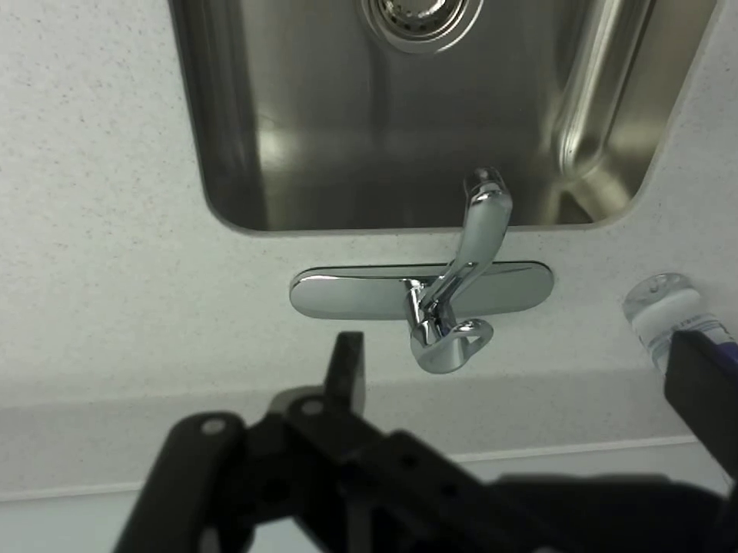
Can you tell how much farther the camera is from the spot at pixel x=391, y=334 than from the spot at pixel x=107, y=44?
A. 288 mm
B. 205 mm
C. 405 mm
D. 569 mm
B
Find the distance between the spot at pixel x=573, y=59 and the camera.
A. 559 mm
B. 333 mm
A
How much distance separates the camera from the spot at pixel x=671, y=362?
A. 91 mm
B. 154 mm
B
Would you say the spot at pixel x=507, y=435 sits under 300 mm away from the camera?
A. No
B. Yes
A
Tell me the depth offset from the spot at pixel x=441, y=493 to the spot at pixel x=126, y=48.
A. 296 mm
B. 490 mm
A
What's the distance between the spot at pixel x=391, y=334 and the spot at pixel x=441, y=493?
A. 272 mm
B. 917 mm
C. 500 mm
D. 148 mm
C
